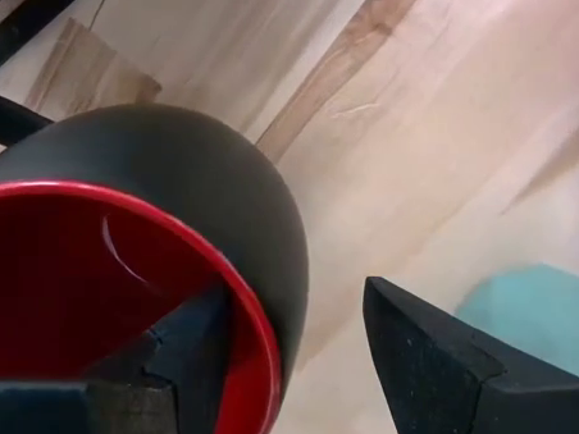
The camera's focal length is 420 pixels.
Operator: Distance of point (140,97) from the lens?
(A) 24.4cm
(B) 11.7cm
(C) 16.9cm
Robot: C
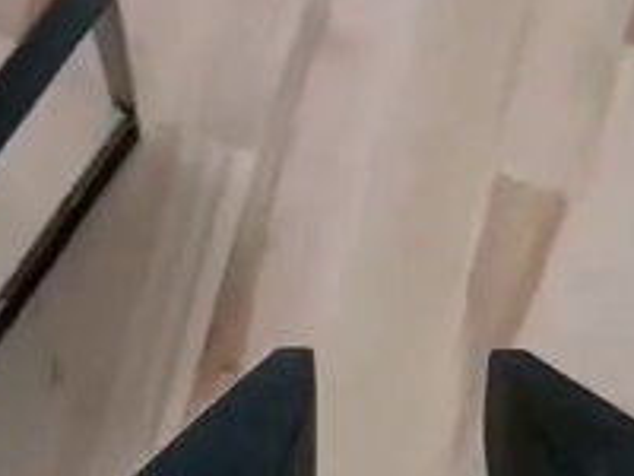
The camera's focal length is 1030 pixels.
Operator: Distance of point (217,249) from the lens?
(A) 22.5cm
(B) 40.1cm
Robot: B
